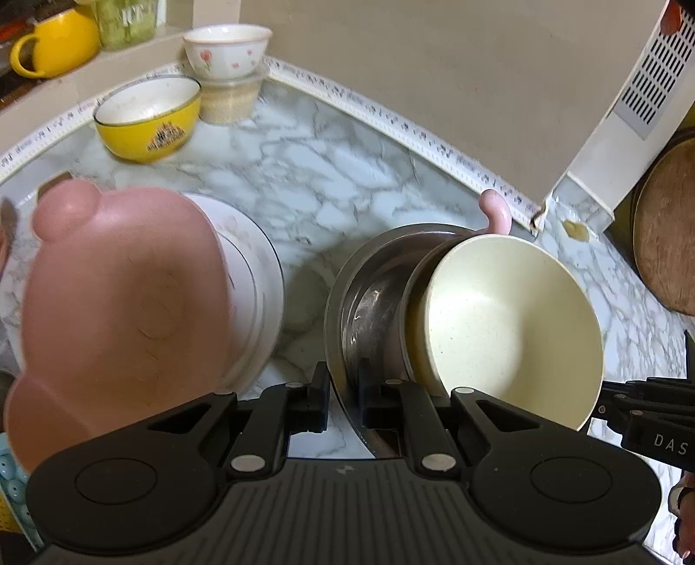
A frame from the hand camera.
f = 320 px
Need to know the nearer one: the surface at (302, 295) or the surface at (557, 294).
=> Of the surface at (302, 295) and the surface at (557, 294), the lower depth value goes to the surface at (557, 294).
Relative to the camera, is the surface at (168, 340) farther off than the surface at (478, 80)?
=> No
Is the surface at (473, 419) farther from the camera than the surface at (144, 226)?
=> No
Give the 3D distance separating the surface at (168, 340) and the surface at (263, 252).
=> The surface at (263, 252) lies at a distance from the surface at (168, 340) of about 0.096 meters.
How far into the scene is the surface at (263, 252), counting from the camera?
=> The camera sees the surface at (263, 252) at a depth of 0.240 meters.
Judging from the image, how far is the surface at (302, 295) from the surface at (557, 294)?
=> The distance of the surface at (302, 295) from the surface at (557, 294) is about 0.190 meters.
